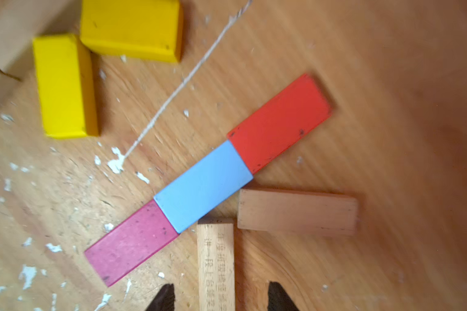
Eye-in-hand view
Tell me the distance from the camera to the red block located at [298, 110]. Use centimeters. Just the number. 12.7
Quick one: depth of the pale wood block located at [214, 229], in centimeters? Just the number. 13.6
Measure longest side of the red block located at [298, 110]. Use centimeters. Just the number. 6.1
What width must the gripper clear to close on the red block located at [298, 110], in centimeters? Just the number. 2.9
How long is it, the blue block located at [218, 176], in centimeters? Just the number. 6.0
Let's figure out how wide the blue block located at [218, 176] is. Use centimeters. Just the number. 2.8
